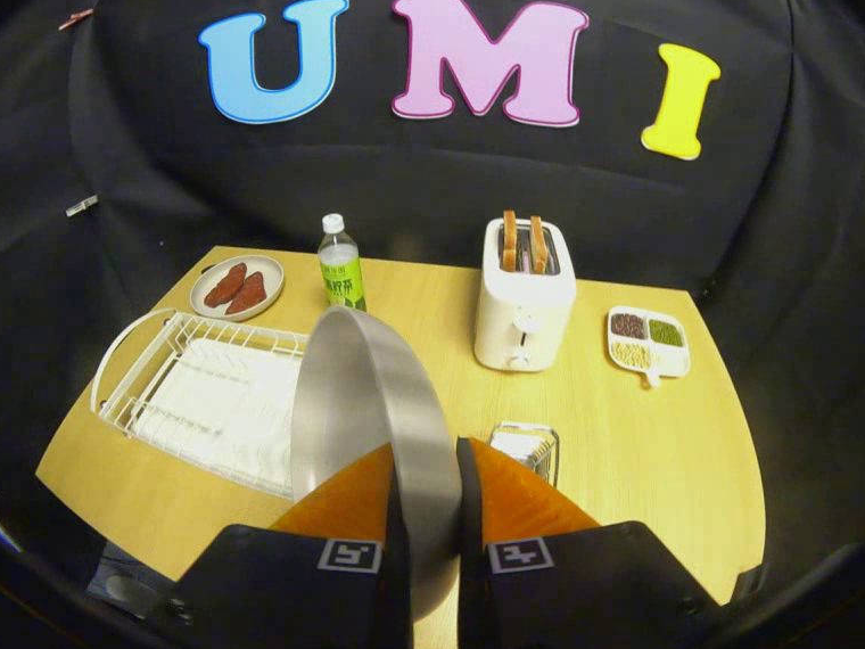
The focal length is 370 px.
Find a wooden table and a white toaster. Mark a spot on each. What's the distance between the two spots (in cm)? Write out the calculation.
Wooden table: at (658, 451), depth ≈ 38.9 cm
White toaster: at (524, 297), depth ≈ 42.5 cm
Gap in the image plane ≈ 30.1 cm
Depth gap = 42.5 − 38.9 = 3.6 cm
Straight-line distance = √(gap in the image plane² + depth gap²) = √(30.1² + 3.6²) = 30.3 cm
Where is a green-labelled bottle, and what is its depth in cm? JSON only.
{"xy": [340, 264], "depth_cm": 49.4}
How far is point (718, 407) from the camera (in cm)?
43.1
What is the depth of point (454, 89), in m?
0.555
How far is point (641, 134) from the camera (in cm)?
57.6
